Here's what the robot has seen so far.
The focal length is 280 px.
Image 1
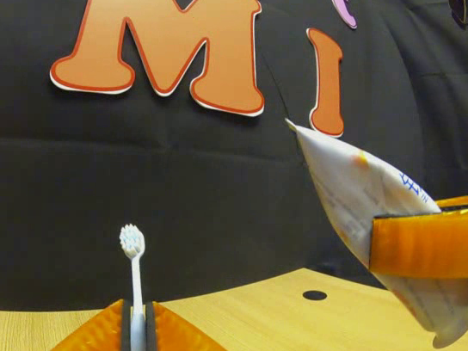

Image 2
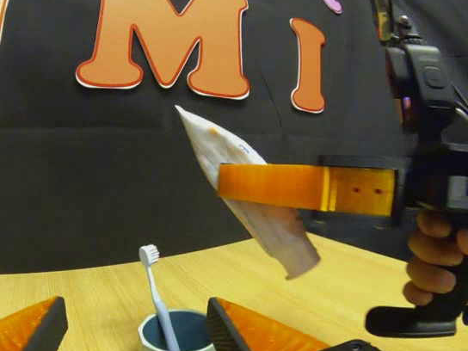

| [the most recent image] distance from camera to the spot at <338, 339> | 13 inches. |
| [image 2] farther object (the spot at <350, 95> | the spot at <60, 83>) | The spot at <350, 95>. |
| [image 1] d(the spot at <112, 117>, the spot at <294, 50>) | 19 inches. |
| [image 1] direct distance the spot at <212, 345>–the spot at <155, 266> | 15 inches. |
